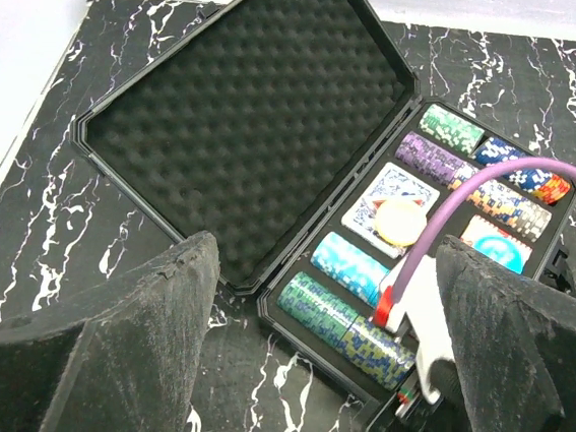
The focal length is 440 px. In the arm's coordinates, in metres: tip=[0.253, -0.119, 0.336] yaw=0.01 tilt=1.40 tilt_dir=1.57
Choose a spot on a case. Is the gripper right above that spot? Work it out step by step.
Case: pixel (246, 136)
Going straight down, the gripper lands at: (306, 374)
Error right in the picture ≈ -0.068 m
Error up in the picture ≈ 0.205 m
Picture right, in the arm's axes = (cos(yaw), sin(yaw)) = (cos(0.01), sin(0.01)) = (1.000, 0.010)
Picture up, in the arm's axes = (-sin(yaw), cos(yaw)) = (-0.010, 1.000)
Move = error right × picture right + error up × picture up = -0.068 × (1.000, 0.010) + 0.205 × (-0.010, 1.000) = (-0.070, 0.204) m
Goal = tip + move = (0.253, -0.119) + (-0.070, 0.204) = (0.183, 0.085) m
Distance to move = √((-0.070)² + 0.204²) = 0.216 m
Lined up (within 0.02 m)? 0.216 ≥ 0.02, so no
